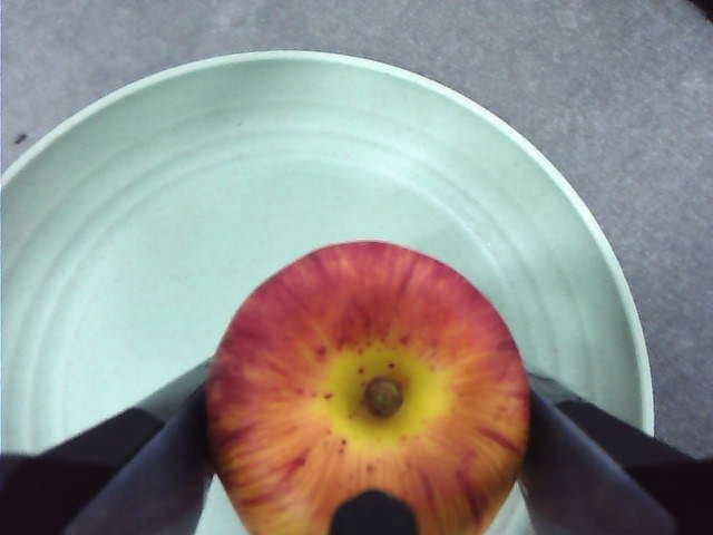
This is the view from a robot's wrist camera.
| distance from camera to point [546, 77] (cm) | 19.6 |
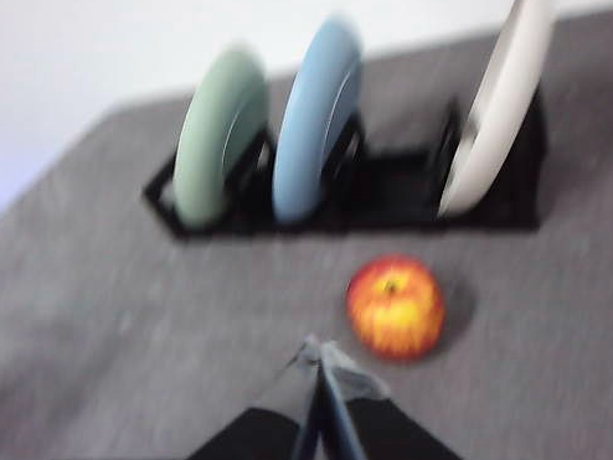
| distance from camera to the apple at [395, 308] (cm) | 37.6 |
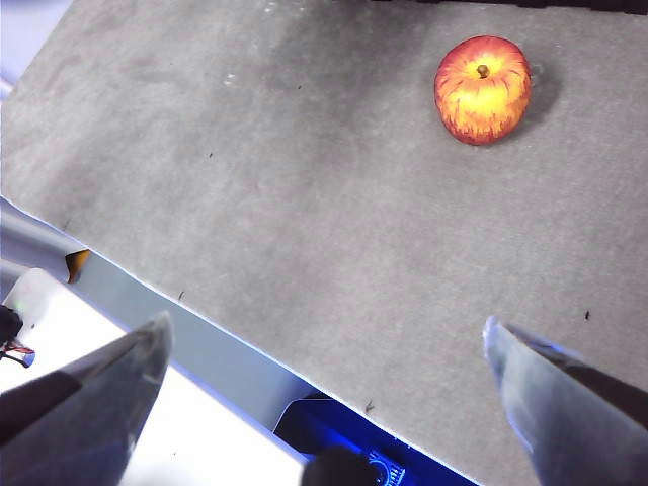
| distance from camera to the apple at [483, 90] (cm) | 32.3 |
